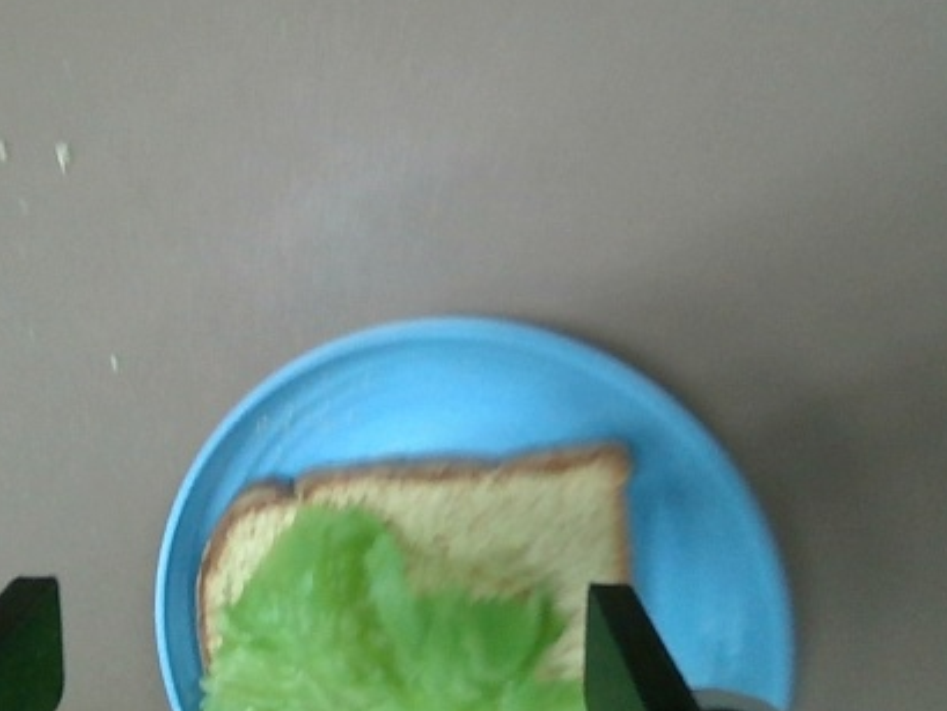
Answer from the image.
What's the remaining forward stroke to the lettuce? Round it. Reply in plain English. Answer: 3 in more.
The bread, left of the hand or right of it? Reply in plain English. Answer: Confirmed: right.
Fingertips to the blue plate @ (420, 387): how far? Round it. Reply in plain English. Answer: The fingertips are 5 in from the blue plate @ (420, 387).
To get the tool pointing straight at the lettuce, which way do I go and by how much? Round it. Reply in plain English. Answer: 0 in right and 3 in down, roughly.
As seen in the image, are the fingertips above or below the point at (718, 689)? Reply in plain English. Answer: In the image, the fingertips are above the point at (718, 689).
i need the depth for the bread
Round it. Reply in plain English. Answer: It's about 10 in away.
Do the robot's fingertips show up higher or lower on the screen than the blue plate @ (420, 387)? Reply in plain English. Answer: In the photo, the robot's fingertips appear lower than the blue plate @ (420, 387).
